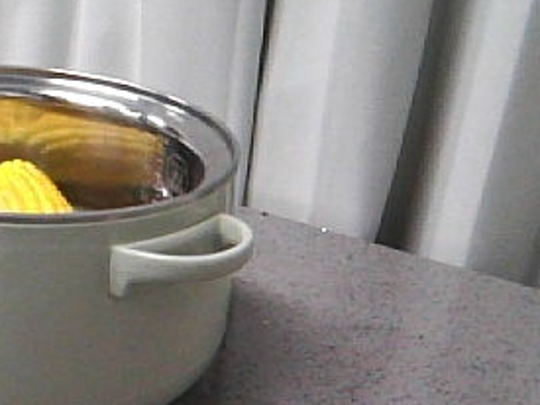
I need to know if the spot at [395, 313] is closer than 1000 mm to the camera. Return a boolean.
true
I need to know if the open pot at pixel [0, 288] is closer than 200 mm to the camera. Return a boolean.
false
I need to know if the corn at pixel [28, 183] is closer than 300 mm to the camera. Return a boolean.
false
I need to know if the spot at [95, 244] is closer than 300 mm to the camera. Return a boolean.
false
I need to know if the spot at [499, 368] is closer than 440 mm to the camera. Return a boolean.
false
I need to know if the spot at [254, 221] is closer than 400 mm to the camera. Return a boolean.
false
